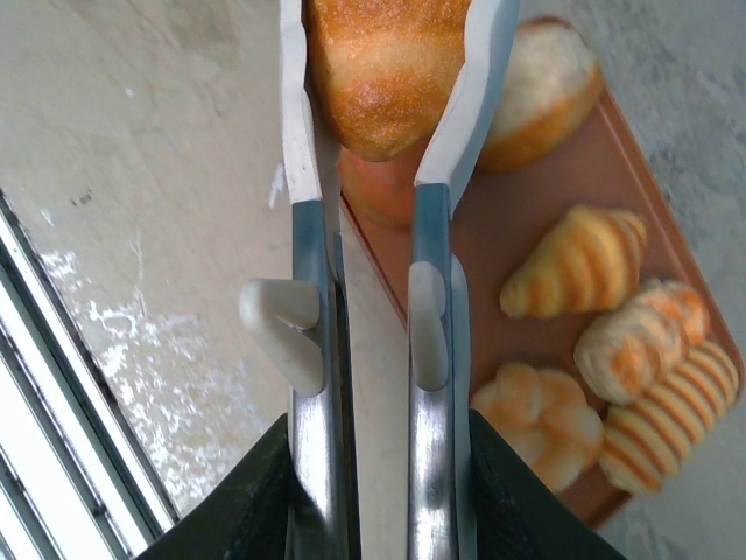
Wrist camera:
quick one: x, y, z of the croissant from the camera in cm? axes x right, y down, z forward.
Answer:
(14.9, -1.0, 33.2)
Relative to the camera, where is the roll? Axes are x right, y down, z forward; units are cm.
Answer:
(0.1, -4.7, 10.3)
